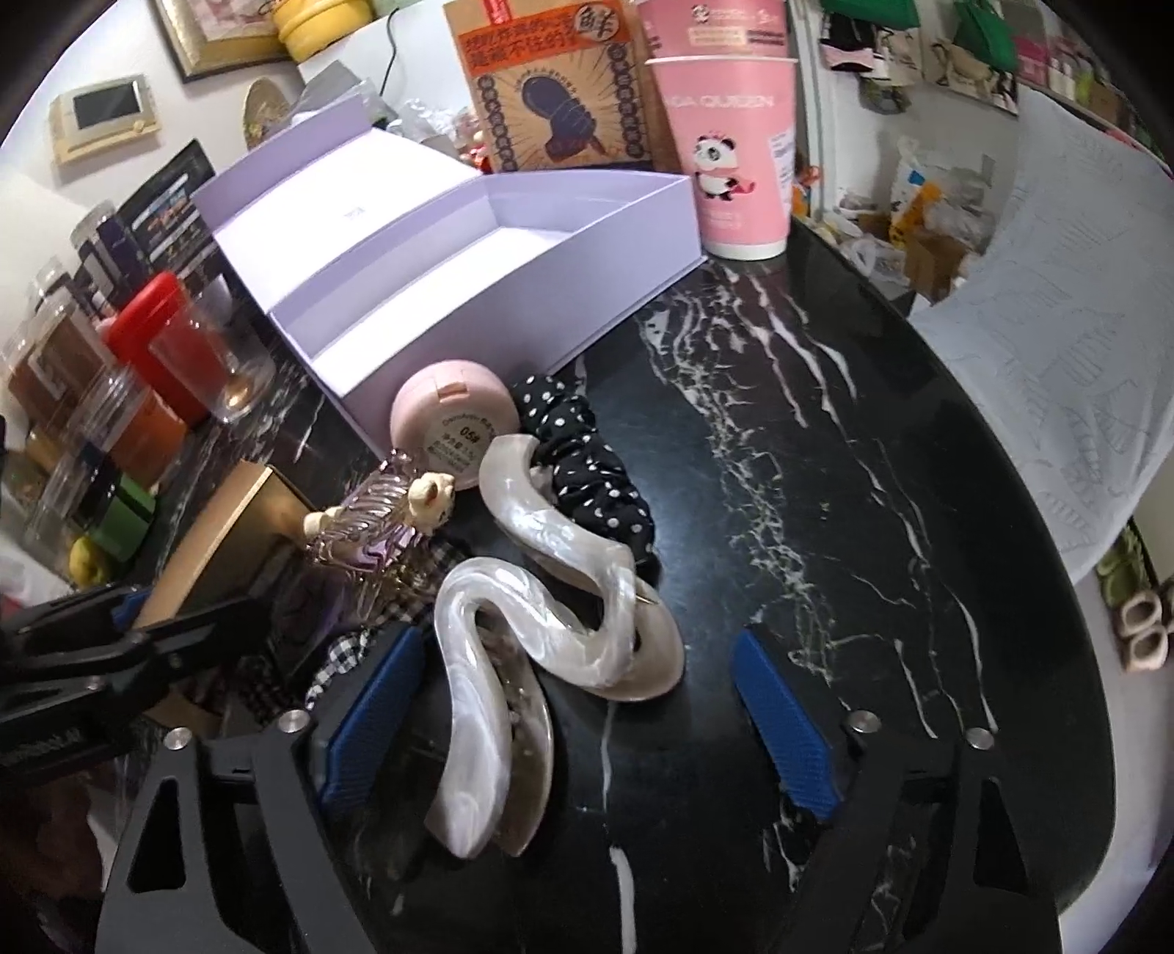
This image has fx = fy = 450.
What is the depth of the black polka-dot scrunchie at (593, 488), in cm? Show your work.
Real size ≈ 2.4 cm
Edges: (552, 490), (615, 453)
Apparent size = √((615 - 552)² + (490 - 453)²) = 73 px
Distance = focal length · real size / apparent size = 450 · 2.4 / 73 = 14.8 cm
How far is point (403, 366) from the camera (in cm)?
15.7
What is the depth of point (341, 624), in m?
0.134
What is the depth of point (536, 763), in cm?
10.6
